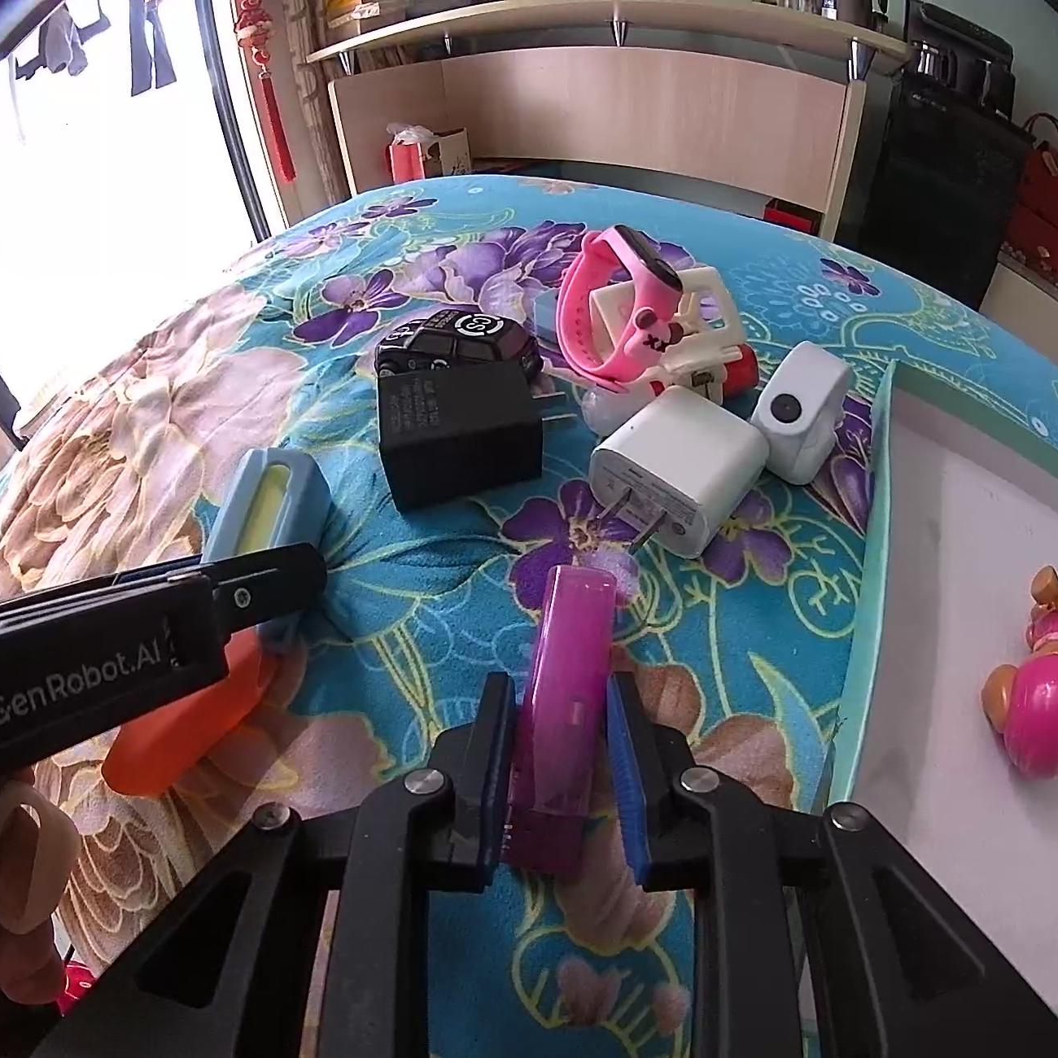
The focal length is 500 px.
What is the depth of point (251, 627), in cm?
11.9
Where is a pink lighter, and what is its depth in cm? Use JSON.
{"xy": [562, 714], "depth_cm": 11.6}
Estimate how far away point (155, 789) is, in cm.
9.3
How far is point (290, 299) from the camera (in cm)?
24.8
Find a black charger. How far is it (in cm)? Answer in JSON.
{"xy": [458, 431], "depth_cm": 14.4}
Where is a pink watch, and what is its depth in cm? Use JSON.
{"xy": [657, 288], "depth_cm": 13.6}
